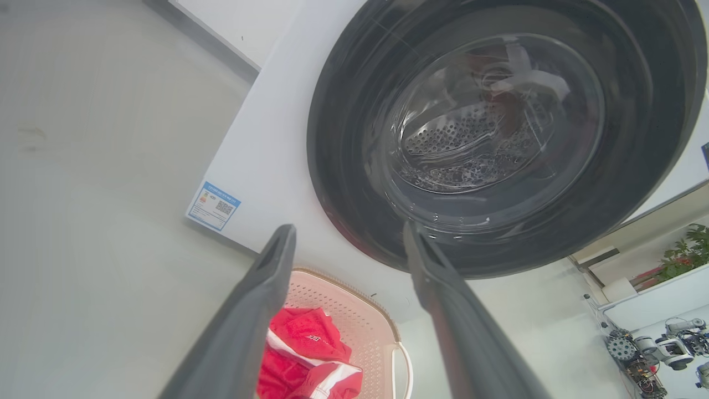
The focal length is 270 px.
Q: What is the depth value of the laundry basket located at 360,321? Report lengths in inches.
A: About 23.1 inches from the camera.
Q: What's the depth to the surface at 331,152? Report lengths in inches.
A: Looks like 14.4 inches.
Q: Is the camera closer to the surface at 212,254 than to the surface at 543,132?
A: no
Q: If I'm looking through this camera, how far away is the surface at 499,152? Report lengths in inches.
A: Somewhere near 16.2 inches.
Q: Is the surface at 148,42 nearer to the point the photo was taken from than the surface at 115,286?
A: no
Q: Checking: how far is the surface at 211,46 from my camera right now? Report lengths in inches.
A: Roughly 39.2 inches.
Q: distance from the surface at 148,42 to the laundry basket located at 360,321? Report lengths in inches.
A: It comes to 41.2 inches.
